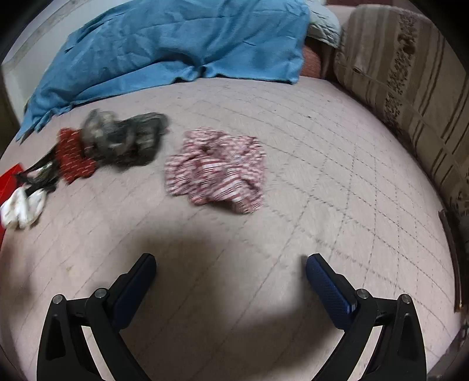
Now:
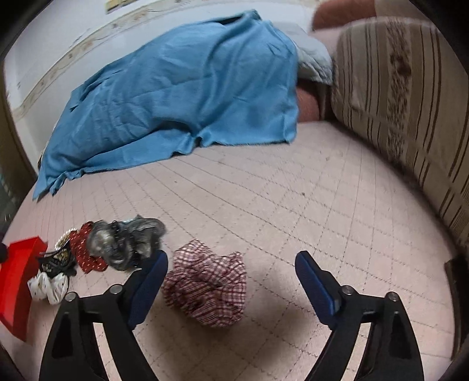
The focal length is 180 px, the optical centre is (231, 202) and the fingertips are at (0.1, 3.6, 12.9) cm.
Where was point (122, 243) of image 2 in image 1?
[123, 128]
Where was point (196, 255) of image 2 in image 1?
[210, 135]
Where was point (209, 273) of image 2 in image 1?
[226, 150]
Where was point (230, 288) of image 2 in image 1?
[250, 166]
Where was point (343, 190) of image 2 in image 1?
[344, 124]
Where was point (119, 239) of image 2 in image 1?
[120, 124]
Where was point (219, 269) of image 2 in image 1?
[237, 147]
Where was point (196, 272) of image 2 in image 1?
[210, 150]
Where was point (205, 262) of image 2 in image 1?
[221, 140]
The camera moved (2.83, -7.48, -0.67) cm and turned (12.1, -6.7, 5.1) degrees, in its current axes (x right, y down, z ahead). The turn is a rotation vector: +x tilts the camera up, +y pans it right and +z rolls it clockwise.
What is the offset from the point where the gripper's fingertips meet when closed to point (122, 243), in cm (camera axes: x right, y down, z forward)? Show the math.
Same point in image 1: (123, 128)
Lens distortion: too large to triangulate
Depth ≈ 16.3 cm
Right of the camera ≈ -11.6 cm
Down from the camera ≈ 4.4 cm
From the fingertips = (right, down, depth) - fingertips = (-11.6, 4.4, 16.3) - (0.1, 3.6, 12.9) = (-11.7, 0.8, 3.4) cm
Between the fingers? no
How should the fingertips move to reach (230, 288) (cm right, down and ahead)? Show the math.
Same point in image 1: (250, 166)
Lens distortion: too large to triangulate
Depth ≈ 14.2 cm
Right of the camera ≈ -0.1 cm
Down from the camera ≈ 7.4 cm
From the fingertips = (right, down, depth) - fingertips = (-0.1, 7.4, 14.2) - (0.1, 3.6, 12.9) = (-0.2, 3.8, 1.3) cm
Between the fingers? no
